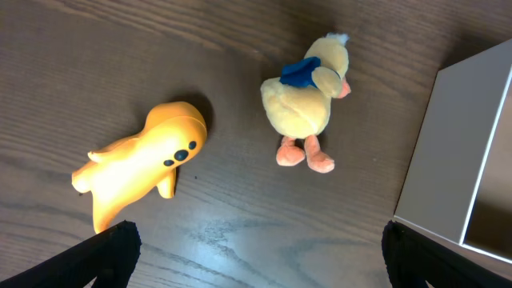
Prompt: If the orange toy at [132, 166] must leave the photo by the nearest side, which way does it travel, left or right? Format: JSON
Response: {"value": "left"}

Prompt: Is the orange toy's pixel column index in the image higher than the yellow plush duck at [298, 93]'s? Format: JSON
Response: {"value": "no"}

Prompt: If the image is read out row by row starting from the top, is the yellow plush duck reached before the orange toy? Format: JSON
Response: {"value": "yes"}

Prompt: Discarding the one that sits lower in the picture, which of the yellow plush duck or the orange toy is kept? Format: JSON
Response: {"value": "the yellow plush duck"}

